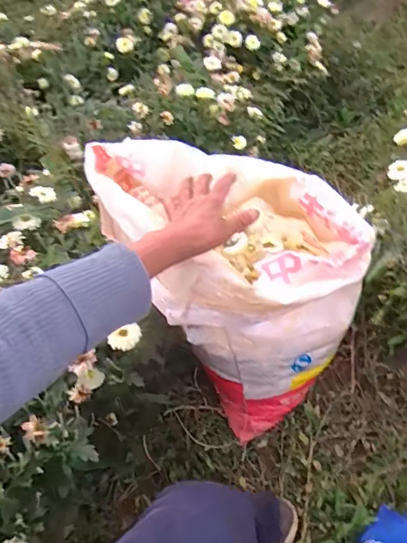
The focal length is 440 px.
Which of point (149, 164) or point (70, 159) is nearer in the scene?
point (149, 164)

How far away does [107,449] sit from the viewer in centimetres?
89.8

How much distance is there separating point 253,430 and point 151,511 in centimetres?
55.7

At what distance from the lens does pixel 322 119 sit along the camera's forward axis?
183.9 cm

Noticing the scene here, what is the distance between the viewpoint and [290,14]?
1.687 metres

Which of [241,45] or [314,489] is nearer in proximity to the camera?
[314,489]

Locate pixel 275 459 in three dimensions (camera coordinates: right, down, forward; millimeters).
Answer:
(159, 417, 936)

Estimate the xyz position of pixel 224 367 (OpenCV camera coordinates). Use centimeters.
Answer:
(4.3, 19.7, 88.1)

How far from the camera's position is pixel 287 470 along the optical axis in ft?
2.907

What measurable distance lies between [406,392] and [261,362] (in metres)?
0.395

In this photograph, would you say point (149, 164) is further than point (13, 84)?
No

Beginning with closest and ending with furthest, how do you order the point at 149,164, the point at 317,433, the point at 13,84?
the point at 149,164 → the point at 317,433 → the point at 13,84

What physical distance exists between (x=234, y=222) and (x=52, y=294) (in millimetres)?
226

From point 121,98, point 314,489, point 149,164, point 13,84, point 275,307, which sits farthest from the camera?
point 121,98

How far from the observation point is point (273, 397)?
93.7cm

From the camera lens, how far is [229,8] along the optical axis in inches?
60.13

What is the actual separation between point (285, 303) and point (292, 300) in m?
0.016

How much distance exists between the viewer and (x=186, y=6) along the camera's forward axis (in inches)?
58.60

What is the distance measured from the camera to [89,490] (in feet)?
2.886

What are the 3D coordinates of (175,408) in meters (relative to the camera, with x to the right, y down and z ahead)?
(-0.065, 0.322, 1.015)

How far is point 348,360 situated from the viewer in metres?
1.046

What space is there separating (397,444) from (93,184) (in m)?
0.784

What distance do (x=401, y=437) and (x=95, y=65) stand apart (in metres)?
1.320
